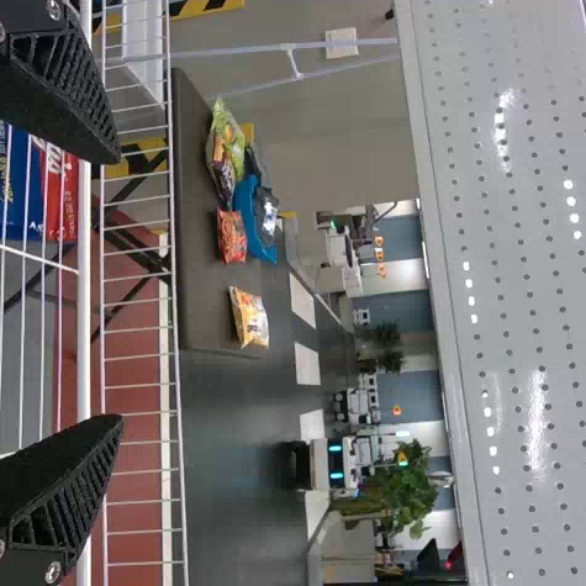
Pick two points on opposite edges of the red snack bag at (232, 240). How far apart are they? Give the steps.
True size: about 16.1 cm
Edges: (231, 212), (233, 262)
Size in the image = sqrt((233 - 231)^2 + (262 - 212)^2) = 50 px
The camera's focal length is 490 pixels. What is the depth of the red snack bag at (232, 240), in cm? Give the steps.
Distance = focal length * true size / size in the image = 490 * 16.1 / 50 = 157.8 cm
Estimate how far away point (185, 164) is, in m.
1.306
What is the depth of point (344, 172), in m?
2.131
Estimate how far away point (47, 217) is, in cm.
49.0
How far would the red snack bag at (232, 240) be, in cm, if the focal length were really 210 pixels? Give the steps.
Distance = focal length * true size / size in the image = 210 * 16.1 / 50 = 67.6 cm
